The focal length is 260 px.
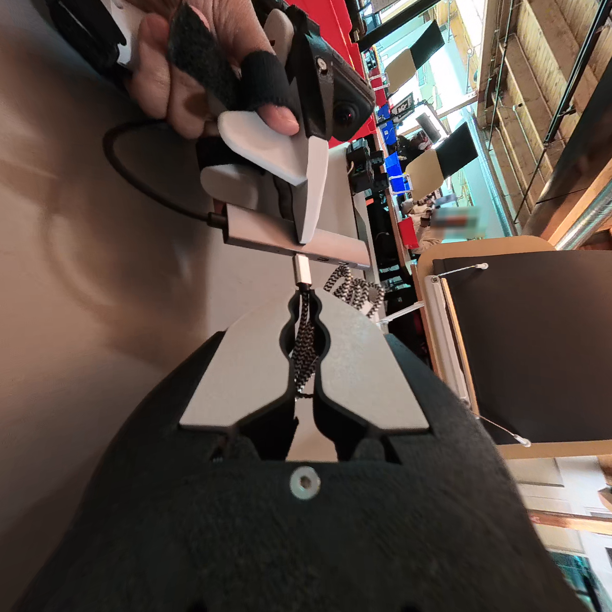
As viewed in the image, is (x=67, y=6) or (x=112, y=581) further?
(x=67, y=6)

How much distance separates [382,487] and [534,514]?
6.23 m

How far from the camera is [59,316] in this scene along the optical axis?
0.11 m

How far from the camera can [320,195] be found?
144 millimetres

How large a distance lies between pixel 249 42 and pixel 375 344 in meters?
0.16

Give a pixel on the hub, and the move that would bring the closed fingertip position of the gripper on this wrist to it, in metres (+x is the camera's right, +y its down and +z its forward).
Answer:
(261, 233), offset (-0.023, -0.032, -0.007)

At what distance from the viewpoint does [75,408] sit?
106 millimetres

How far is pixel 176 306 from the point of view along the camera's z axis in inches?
6.16

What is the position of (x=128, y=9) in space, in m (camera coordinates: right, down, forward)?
(-0.084, -0.141, 0.122)

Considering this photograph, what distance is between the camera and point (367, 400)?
72 mm

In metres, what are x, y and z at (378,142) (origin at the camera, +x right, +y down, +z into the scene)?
(0.566, -1.281, 2.013)

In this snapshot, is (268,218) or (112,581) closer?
(112,581)

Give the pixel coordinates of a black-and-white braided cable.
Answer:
[304, 341]

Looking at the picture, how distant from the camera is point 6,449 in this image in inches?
3.46

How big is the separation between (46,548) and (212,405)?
0.09 metres

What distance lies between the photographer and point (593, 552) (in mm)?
3886

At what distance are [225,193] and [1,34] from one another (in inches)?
4.14

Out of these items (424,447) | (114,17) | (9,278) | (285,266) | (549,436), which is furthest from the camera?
(549,436)

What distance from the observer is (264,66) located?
12.5 cm
